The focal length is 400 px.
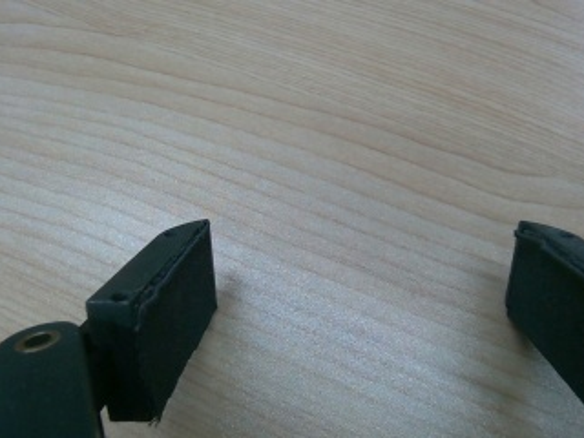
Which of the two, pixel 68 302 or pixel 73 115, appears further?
pixel 73 115

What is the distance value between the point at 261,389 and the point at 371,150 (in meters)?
0.077

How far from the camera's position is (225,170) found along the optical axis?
0.126 m

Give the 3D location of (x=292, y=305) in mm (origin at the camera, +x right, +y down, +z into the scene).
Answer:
(1, 23, 104)

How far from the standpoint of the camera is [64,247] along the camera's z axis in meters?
0.118

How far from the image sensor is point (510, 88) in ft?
0.440

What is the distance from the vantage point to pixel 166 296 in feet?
0.237

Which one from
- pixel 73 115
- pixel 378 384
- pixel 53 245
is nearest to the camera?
pixel 378 384

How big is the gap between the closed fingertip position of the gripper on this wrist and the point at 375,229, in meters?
0.007

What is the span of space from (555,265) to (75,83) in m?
0.161

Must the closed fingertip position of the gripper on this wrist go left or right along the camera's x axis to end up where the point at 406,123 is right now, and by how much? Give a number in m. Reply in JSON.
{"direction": "right", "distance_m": 0.020}

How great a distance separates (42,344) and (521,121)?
141 millimetres

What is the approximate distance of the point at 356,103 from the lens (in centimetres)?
13.6

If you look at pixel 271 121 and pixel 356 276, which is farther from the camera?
pixel 271 121

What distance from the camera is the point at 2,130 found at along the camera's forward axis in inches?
5.56

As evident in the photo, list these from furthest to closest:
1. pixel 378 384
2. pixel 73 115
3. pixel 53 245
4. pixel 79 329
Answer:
pixel 73 115 > pixel 53 245 > pixel 378 384 > pixel 79 329

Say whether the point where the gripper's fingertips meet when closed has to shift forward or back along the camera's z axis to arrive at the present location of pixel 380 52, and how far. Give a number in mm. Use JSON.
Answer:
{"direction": "forward", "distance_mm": 36}

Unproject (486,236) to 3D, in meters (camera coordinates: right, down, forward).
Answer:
(0.056, 0.005, 0.109)

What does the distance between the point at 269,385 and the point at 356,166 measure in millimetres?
68

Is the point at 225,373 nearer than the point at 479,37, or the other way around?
the point at 225,373

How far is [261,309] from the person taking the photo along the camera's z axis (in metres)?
0.105

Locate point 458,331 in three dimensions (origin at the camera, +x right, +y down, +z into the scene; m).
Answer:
(0.043, 0.029, 0.098)

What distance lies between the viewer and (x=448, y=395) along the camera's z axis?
0.091m

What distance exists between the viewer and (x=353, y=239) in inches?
4.40

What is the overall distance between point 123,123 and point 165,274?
0.283ft

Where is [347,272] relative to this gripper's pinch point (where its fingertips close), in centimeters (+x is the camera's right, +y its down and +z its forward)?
(-0.3, 0.8, -0.4)

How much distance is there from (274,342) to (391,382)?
1.19 inches
